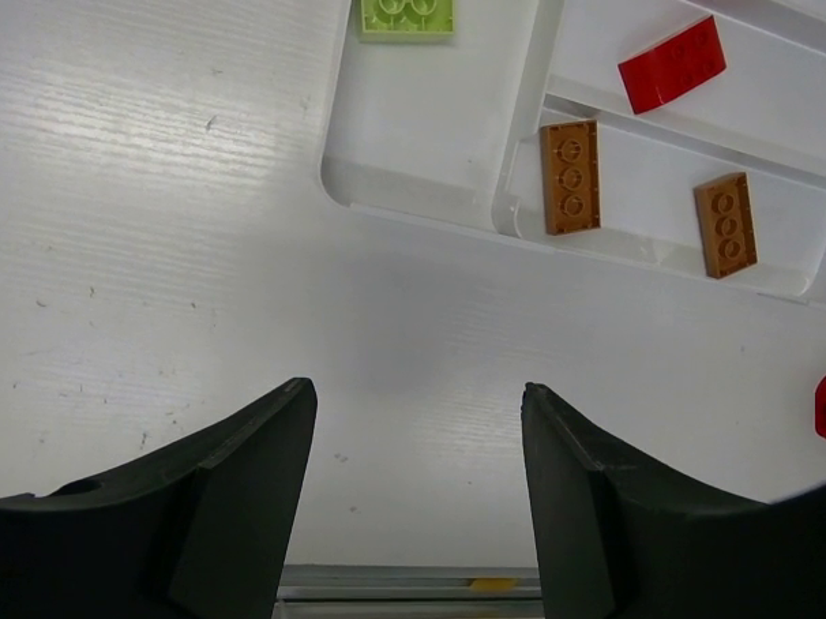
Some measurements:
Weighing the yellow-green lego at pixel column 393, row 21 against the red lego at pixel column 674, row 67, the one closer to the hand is the yellow-green lego.
